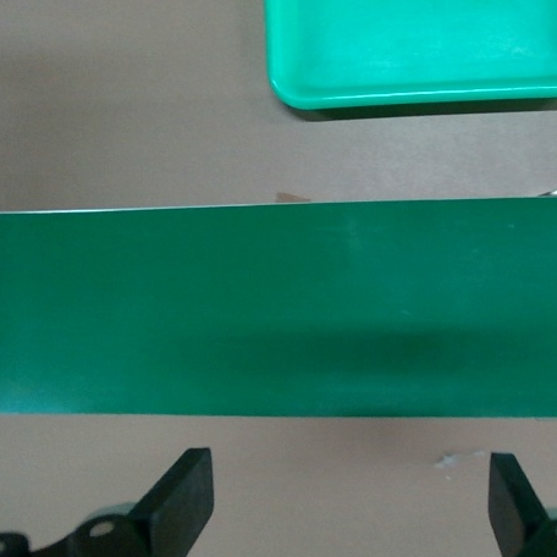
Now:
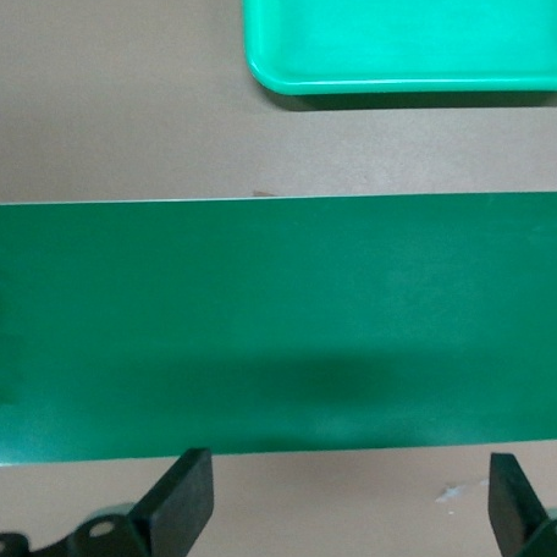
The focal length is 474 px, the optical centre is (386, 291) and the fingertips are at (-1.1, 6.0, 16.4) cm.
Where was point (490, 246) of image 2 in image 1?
[475, 245]
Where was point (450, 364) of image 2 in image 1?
[440, 347]
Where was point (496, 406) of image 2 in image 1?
[479, 385]
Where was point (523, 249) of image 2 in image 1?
[505, 249]
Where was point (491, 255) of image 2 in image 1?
[477, 254]
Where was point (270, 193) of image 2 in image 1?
[292, 194]
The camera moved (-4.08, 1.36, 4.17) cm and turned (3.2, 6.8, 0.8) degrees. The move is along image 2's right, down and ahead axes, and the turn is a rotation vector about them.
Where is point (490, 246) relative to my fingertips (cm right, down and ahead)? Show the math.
In image 1: (475, 245)
Lens distortion: small
With the camera's turn undone = (475, 245) rotated by (-3.2, -6.8, -0.8) degrees = (417, 271)
Disparity in x = 417 - 490 = -73 px
Pixels from centre = 417 - 386 = 31 px
Depth = (focal length × move right - pixels from centre × move ahead) / disparity = (474 × (-4.08) - 31 × 4.17) / (-73) = (-1933.92 - 129.27) / (-73) = -2063.19 / (-73) = 28.3 cm
Right of the camera = (x - centre x) × depth / focal length = (490 - 386) × 28.3 / 474 = 6.2 cm
Down from the camera = (y - centre y) × depth / focal length = (246 - 291) × 28.3 / 474 = -2.7 cm
Offset = (right, down, depth) - fingertips = (6.2, -2.7, 28.3) - (-1.1, 6.0, 16.4) = (7.3, -8.7, 11.9) cm
Between the fingers? no
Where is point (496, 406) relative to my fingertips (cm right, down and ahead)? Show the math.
In image 1: (479, 385)
Lens distortion: small
With the camera's turn undone = (479, 385) rotated by (-3.2, -6.8, -0.8) degrees = (424, 410)
Disparity in x = 424 - 496 = -72 px
Pixels from centre = 424 - 386 = 38 px
Depth = (focal length × move right - pixels from centre × move ahead) / disparity = (474 × (-4.08) - 38 × 4.17) / (-72) = (-1933.92 - 158.46) / (-72) = -2092.38 / (-72) = 29.1 cm
Right of the camera = (x - centre x) × depth / focal length = (496 - 386) × 29.1 / 474 = 6.8 cm
Down from the camera = (y - centre y) × depth / focal length = (406 - 291) × 29.1 / 474 = 7.1 cm
Offset = (right, down, depth) - fingertips = (6.8, 7.1, 29.1) - (-1.1, 6.0, 16.4) = (7.9, 1.1, 12.7) cm
Between the fingers? no
